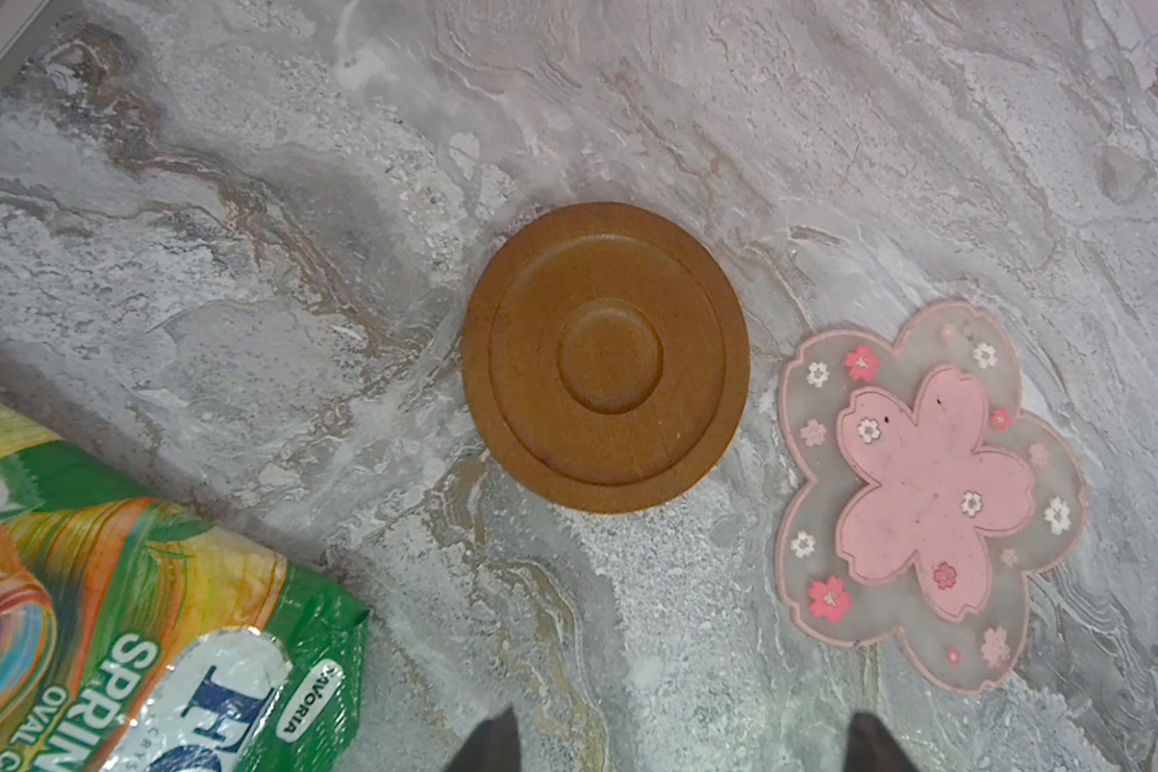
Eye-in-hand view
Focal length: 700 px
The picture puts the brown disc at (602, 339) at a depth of 0.265 meters.
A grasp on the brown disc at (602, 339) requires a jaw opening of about 0.107 meters.
